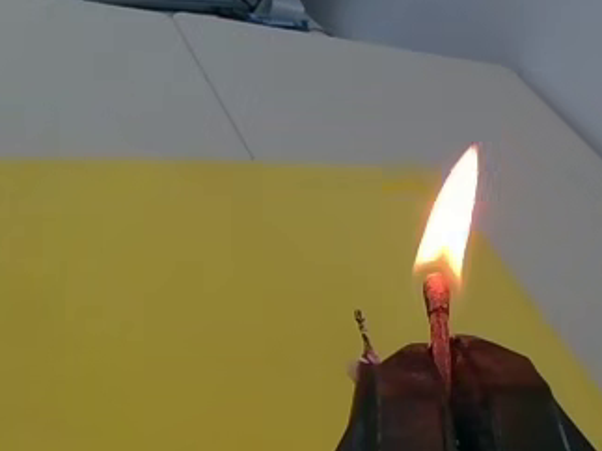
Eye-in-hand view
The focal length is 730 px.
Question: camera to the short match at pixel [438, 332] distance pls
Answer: ~93mm.

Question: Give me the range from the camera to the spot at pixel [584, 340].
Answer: ~424mm.

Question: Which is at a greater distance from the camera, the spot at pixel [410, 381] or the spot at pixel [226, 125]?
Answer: The spot at pixel [226, 125].

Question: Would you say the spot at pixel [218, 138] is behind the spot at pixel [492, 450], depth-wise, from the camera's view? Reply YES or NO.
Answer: YES.

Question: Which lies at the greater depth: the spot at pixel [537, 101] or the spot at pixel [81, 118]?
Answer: The spot at pixel [537, 101].

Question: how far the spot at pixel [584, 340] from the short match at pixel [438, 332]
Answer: ~370mm.

